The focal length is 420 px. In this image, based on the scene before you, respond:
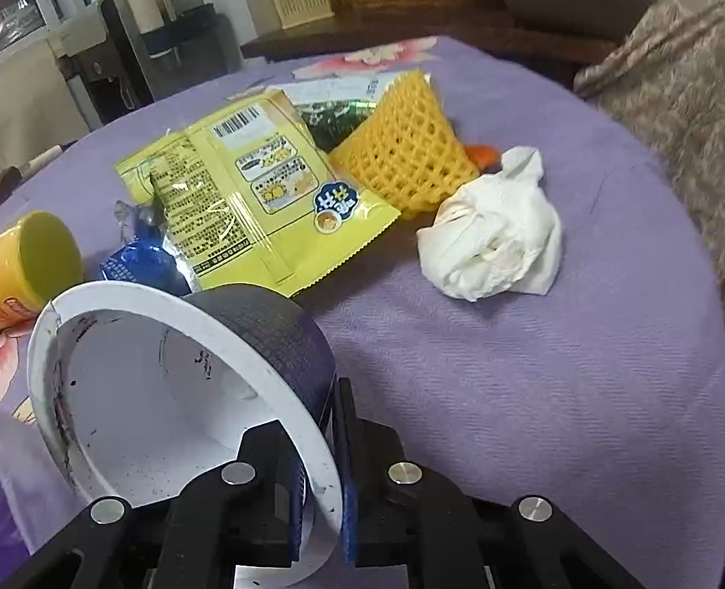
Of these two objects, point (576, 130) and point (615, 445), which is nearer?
point (615, 445)

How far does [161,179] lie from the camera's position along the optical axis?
194mm

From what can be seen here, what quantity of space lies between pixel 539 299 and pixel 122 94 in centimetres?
112.0

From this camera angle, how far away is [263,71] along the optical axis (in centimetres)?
47.2

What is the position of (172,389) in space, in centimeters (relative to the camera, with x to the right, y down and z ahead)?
(-6.2, 3.2, 12.8)

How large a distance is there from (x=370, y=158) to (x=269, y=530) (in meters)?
0.18

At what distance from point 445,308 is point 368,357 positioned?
3.9 cm

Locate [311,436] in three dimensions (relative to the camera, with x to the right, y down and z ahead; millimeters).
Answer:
(-9, 27, 78)

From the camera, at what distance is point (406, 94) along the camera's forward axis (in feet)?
0.66

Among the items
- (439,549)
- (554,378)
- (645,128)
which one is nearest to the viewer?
(439,549)

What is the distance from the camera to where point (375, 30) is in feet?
2.12

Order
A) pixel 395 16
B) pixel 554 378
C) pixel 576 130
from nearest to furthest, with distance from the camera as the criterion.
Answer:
pixel 554 378, pixel 576 130, pixel 395 16

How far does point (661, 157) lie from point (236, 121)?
0.60 m

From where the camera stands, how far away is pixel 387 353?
6.77 inches

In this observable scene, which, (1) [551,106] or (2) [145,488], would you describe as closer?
(2) [145,488]

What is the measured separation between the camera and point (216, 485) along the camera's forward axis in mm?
71

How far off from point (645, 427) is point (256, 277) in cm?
17.1

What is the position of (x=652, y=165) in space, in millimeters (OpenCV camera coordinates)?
(178, -75, 204)

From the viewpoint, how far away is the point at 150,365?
0.12 meters

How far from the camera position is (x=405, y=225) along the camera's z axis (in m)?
0.22

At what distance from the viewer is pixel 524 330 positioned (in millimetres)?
163

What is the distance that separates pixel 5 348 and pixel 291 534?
0.29 metres

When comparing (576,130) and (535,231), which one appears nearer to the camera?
(535,231)
